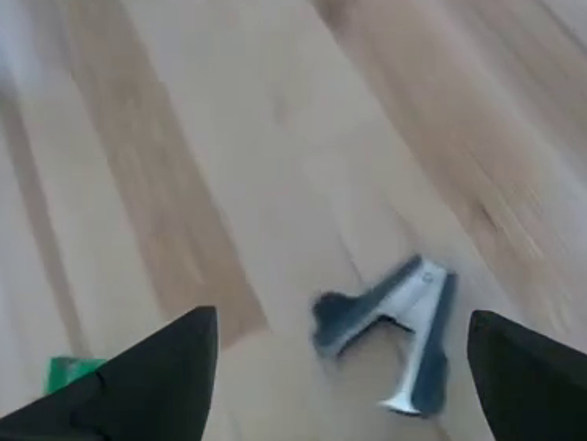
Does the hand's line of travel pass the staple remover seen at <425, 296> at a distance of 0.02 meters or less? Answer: No
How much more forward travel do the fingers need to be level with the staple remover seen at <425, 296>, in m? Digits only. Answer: 0.067
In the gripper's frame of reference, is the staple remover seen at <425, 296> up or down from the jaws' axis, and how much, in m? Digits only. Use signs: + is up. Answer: -0.026
